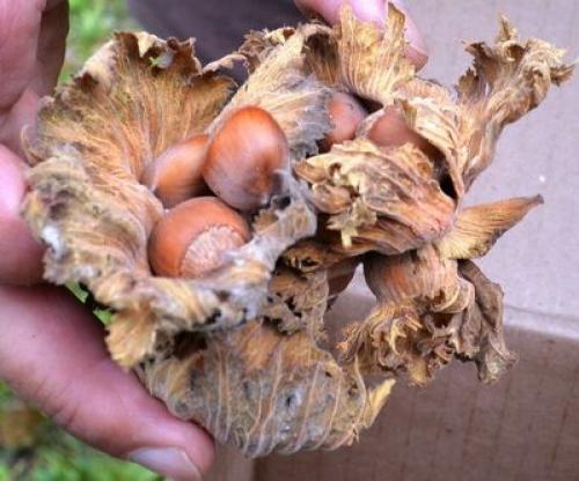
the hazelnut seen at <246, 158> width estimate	1.4 cm.
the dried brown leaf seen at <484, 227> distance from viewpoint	25.1 cm.
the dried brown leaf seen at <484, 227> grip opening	0.8 cm.
